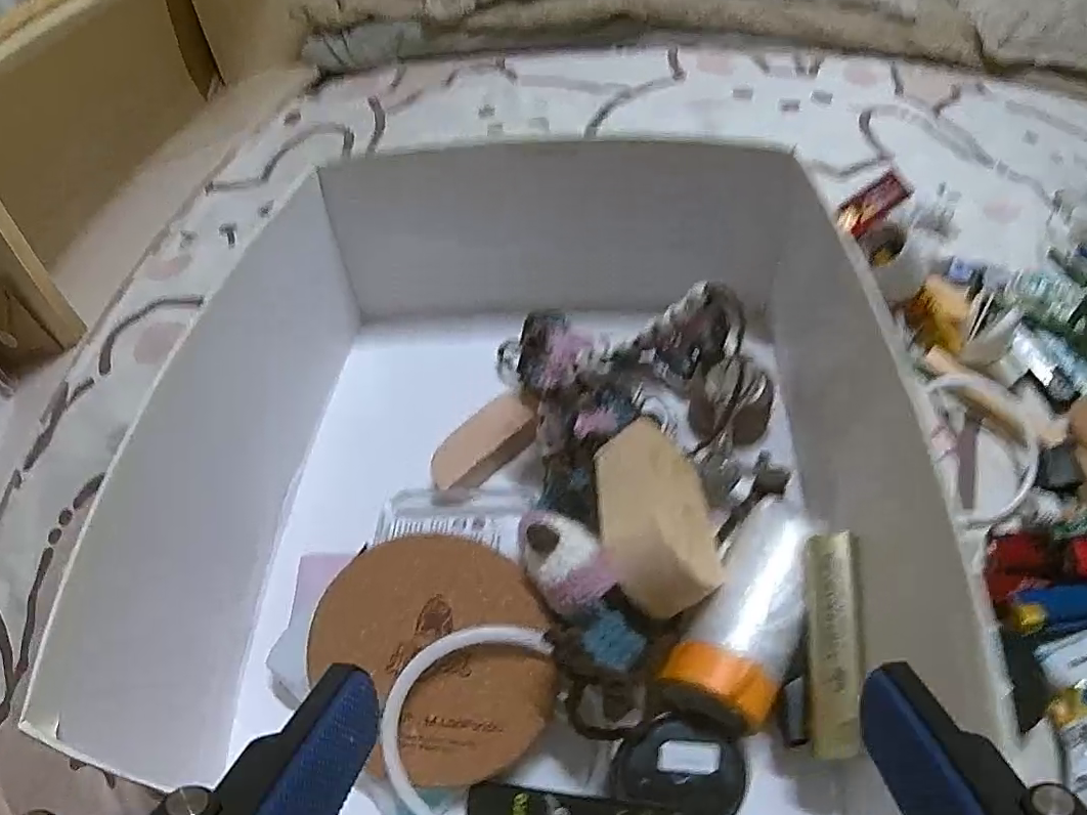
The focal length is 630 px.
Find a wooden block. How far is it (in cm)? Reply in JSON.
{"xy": [651, 499], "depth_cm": 22.3}
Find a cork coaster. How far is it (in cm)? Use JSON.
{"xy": [480, 706], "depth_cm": 21.2}
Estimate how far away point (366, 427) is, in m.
0.320
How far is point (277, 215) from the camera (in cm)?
25.4
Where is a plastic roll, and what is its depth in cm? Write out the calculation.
Location: (736, 651)
Endpoints: (712, 595), (800, 642)
Span in the image = sqrt((800 - 712)^2 + (642 - 595)^2) = 100 px
Actual span: about 3.6 cm
Distance = focal length * actual span / span in the image = 630 * 3.6 / 100 = 22.7 cm
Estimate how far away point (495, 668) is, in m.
0.218
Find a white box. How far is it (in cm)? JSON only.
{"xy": [350, 337], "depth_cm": 35.4}
